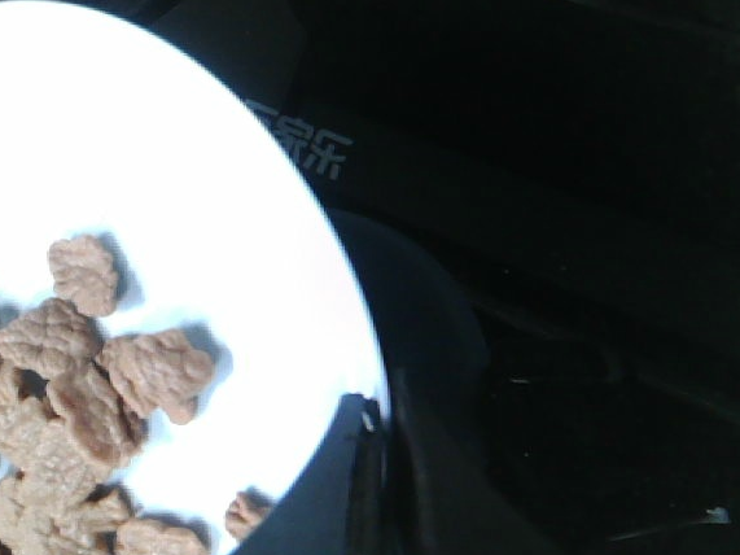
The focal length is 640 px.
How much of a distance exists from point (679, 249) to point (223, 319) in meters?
0.131

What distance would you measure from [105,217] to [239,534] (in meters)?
0.075

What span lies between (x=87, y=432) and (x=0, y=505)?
29mm

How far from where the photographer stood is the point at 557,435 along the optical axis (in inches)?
7.28

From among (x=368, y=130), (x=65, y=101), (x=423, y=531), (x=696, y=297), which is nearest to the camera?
(x=423, y=531)

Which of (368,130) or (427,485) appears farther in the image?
(368,130)

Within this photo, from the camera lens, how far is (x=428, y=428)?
0.316 feet

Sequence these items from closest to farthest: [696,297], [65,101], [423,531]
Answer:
[423,531] → [65,101] → [696,297]

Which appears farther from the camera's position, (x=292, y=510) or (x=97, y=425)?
(x=97, y=425)

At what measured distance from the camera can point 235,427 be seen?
5.40 inches

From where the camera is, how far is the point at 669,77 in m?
0.191

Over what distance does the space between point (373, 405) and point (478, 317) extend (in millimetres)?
96

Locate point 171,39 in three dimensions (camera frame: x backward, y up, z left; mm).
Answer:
(-238, 88, 74)

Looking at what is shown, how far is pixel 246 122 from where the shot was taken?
115 millimetres

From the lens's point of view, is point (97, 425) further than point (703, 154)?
No

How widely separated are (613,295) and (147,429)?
13.1 cm

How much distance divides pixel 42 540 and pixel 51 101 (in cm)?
9.4

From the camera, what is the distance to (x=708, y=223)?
0.183 m

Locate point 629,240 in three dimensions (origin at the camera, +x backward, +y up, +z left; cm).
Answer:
(-18.8, 1.1, -7.6)

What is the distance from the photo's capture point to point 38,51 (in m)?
0.133

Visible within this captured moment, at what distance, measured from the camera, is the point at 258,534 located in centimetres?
7.2

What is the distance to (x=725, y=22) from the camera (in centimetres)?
18.9

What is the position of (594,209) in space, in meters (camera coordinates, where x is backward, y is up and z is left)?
(-0.192, 0.020, -0.067)
